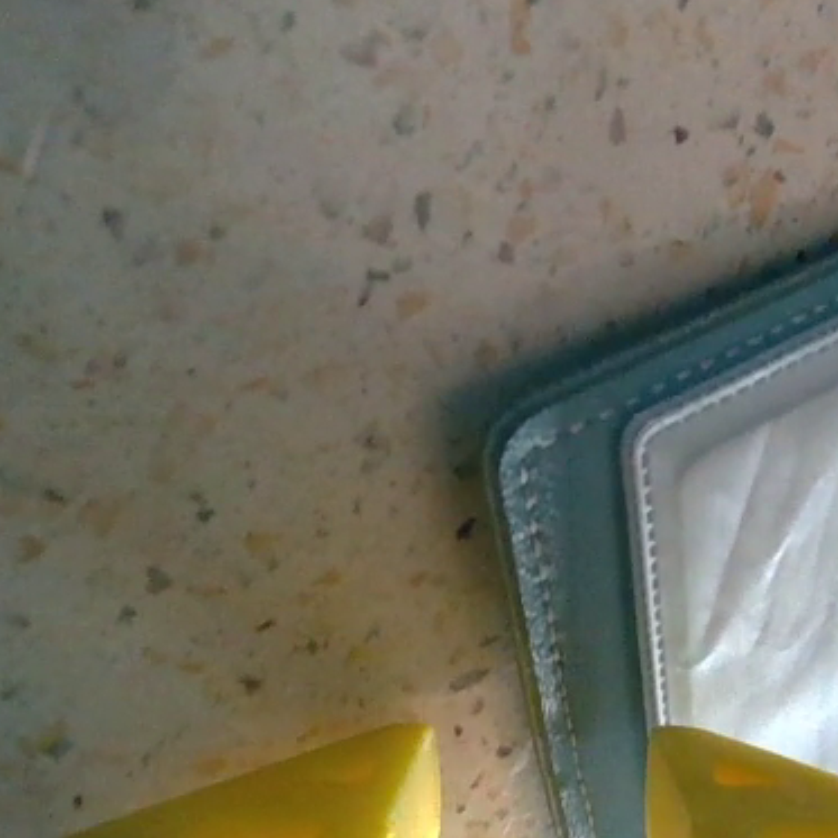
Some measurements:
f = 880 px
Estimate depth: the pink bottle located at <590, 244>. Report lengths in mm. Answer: Not visible
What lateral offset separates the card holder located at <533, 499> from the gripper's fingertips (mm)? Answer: Left 1mm
